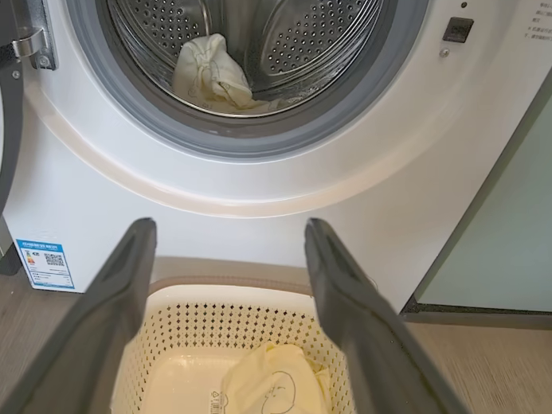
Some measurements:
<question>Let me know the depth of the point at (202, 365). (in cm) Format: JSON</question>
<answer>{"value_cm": 59.5}</answer>
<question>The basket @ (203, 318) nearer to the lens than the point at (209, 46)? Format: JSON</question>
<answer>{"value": false}</answer>
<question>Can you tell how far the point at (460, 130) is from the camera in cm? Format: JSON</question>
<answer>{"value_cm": 42.5}</answer>
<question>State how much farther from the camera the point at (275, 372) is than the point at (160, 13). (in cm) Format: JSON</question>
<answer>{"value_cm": 13.9}</answer>
